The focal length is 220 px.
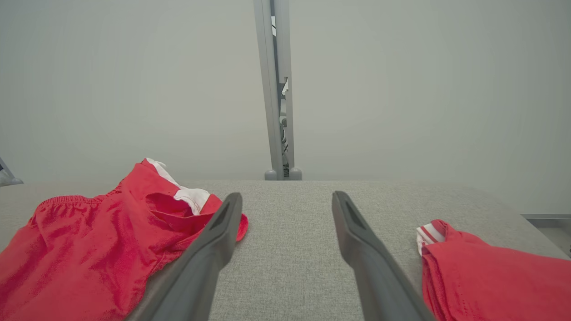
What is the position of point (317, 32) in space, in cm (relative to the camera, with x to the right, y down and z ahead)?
(7.4, -29.4, 53.5)

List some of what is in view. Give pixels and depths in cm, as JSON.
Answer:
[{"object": "red garment", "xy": [493, 279], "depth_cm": 16.8}, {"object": "metal frame post", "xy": [270, 88], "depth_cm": 59.4}]

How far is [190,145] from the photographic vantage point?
66.8 centimetres

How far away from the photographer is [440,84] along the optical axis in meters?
0.548

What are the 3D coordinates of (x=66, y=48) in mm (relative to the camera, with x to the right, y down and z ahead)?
(-568, -292, 571)

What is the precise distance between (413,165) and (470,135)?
155mm

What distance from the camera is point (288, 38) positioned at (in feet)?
1.798

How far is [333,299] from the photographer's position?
185mm

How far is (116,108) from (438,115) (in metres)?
0.871

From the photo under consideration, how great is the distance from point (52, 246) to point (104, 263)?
8.2 cm

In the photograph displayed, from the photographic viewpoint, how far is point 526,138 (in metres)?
0.573

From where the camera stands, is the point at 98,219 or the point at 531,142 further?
the point at 531,142

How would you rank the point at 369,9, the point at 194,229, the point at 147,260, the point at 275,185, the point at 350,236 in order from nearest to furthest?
the point at 350,236, the point at 147,260, the point at 194,229, the point at 275,185, the point at 369,9

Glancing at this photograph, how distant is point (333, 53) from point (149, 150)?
59.1cm

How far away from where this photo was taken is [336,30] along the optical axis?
52.9 cm

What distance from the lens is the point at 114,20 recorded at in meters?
0.543

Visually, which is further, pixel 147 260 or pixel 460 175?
pixel 460 175

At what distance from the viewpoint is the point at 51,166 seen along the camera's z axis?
732 millimetres
